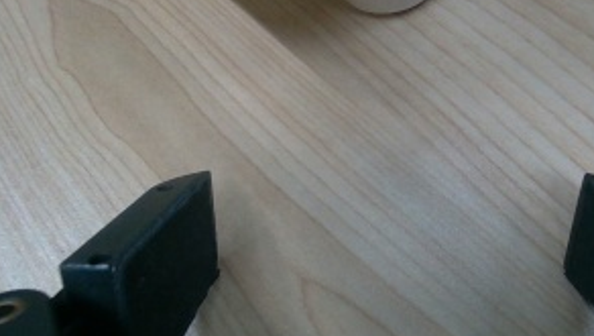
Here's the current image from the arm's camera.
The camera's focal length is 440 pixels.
**Question:** Could you tell me how far apart pixel (442,41) and pixel (80,31) really are?
**Answer:** Pixel (442,41) and pixel (80,31) are 4.4 inches apart.

**Question:** Who's closer to the camera, pixel (259,9) or pixel (316,174)?
**Answer:** Comparing pixel (259,9) with pixel (316,174), the nearer to the camera is pixel (316,174).

**Question:** Which is nearer in depth, pixel (566,129) or pixel (157,220)?
**Answer:** From the camera's viewpoint, the closer of pixel (566,129) and pixel (157,220) is pixel (157,220).

**Question:** Tell me the distance between the camera and pixel (80,31).
**Answer:** The distance from the camera to pixel (80,31) is 5.7 inches.

**Question:** Depth of pixel (550,322) from the viewer?
**Answer:** Measured from the camera, pixel (550,322) is 3.5 inches away.

**Question:** Roughly how far is pixel (157,220) from pixel (316,174) in the actual scene?
**Answer:** distance from pixel (157,220) to pixel (316,174) is roughly 1.9 inches

**Question:** Report the depth value at pixel (442,41).
**Answer:** Seen from the camera, pixel (442,41) lies at a depth of 5.1 inches.

